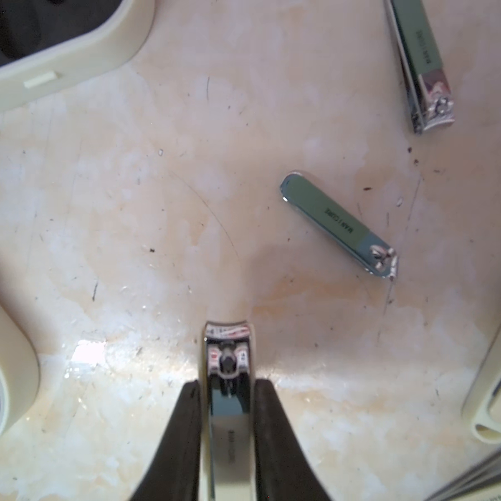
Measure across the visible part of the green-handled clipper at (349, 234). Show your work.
Actual size: about 6.1 cm
Edge pixels: (283, 180), (396, 273)
Size in the image = sqrt((396 - 283)^2 + (273 - 180)^2) = 146 px
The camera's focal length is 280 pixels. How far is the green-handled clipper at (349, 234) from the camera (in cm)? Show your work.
Depth = focal length * actual size / size in the image = 280 * 6.1 / 146 = 11.7 cm
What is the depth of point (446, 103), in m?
0.11
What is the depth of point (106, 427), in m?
0.14
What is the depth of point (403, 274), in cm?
12.7
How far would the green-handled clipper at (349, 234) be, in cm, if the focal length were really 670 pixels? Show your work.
Depth = focal length * actual size / size in the image = 670 * 6.1 / 146 = 28.0 cm
